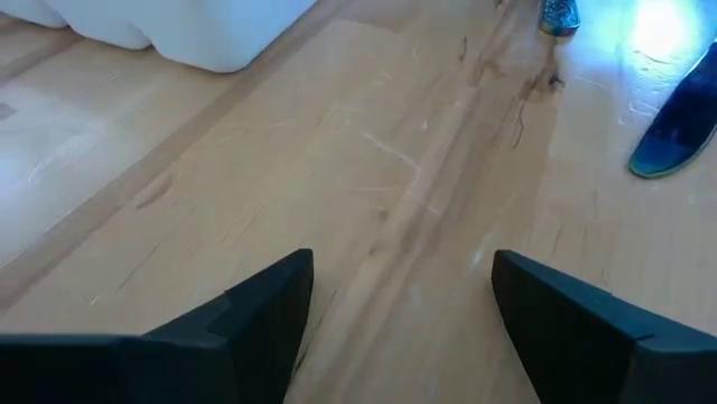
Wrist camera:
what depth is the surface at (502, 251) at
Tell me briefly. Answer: The surface at (502, 251) is at a depth of 0.101 meters.
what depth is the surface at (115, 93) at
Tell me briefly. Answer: The surface at (115, 93) is at a depth of 0.171 meters.
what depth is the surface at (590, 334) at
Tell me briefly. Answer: The surface at (590, 334) is at a depth of 0.061 meters.
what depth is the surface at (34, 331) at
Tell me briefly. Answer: The surface at (34, 331) is at a depth of 0.103 meters.
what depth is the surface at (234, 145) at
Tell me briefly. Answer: The surface at (234, 145) is at a depth of 0.149 meters.
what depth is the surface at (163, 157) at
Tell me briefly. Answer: The surface at (163, 157) is at a depth of 0.145 meters.
